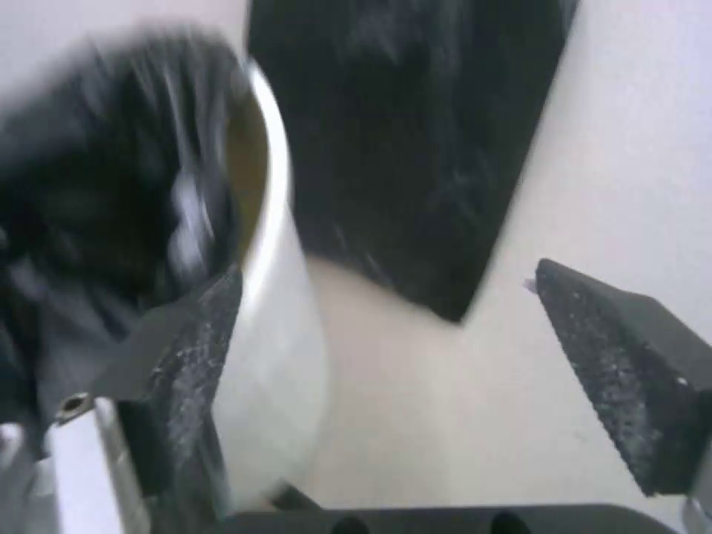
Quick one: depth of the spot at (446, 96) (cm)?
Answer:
Roughly 34.3 cm.
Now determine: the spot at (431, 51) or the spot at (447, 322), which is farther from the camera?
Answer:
Farther: the spot at (447, 322)
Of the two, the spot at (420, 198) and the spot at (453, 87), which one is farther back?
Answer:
Looks like the spot at (420, 198).
